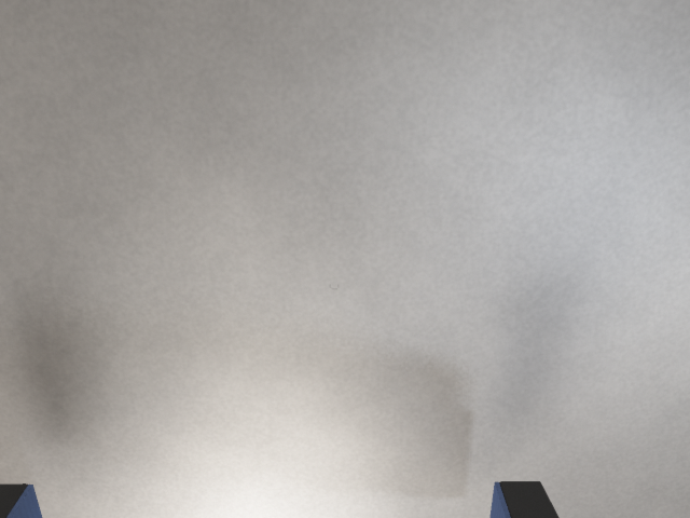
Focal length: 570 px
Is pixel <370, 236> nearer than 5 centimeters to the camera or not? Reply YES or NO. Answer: NO
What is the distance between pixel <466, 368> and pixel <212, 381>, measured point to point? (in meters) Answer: 0.044 meters
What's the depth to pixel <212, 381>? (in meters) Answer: 0.099 meters
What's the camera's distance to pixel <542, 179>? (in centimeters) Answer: 8.7 centimeters
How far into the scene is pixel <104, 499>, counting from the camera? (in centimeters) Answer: 10.9 centimeters
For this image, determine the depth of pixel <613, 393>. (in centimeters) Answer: 10.2 centimeters
